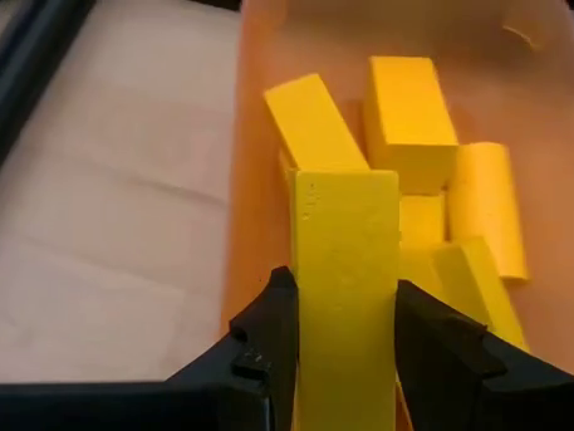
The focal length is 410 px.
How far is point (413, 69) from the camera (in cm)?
17.4
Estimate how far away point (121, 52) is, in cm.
22.5
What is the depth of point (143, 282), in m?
0.186
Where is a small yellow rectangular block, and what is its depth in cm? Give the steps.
Position in the image: (322, 148)
Endpoints: (283, 140), (342, 120)
Size in pixels = √((342 - 283)² + (140 - 120)²) = 62 px
True size ≈ 2.5 cm
Depth = focal length · true size / size in pixels = 410 · 2.5 / 62 = 16.5 cm
